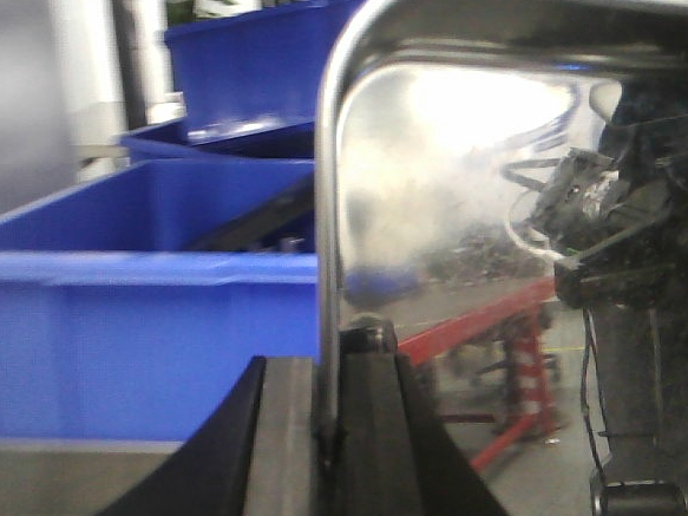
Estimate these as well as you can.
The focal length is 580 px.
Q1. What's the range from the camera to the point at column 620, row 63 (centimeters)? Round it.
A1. 19 cm.

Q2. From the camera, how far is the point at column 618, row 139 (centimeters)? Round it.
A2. 21 cm.

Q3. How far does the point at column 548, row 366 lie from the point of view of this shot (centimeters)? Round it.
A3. 22 cm.

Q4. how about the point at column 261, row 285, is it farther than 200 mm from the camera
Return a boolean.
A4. True

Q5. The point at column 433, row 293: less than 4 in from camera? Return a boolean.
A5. False

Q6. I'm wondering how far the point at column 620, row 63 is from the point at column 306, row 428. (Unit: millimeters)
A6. 167 mm.

